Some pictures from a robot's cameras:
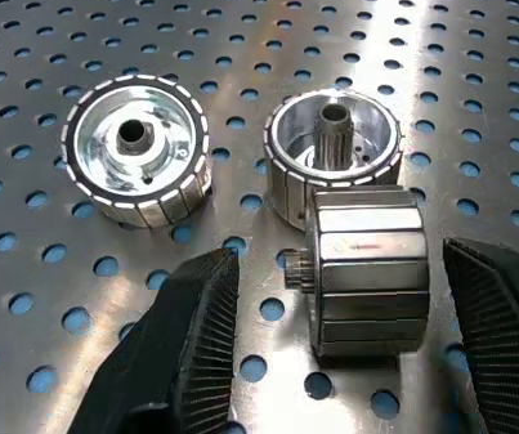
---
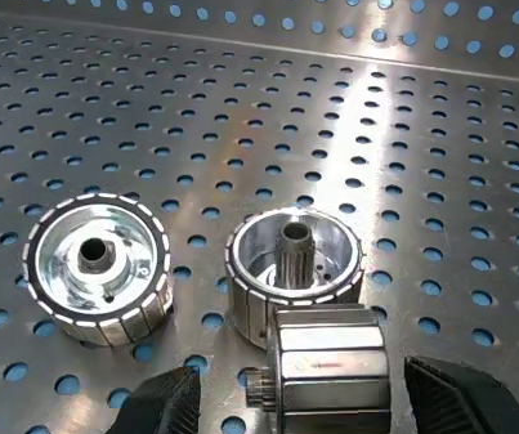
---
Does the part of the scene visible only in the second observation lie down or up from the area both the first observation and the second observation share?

up

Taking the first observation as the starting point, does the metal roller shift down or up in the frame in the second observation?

down

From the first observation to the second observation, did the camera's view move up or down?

up

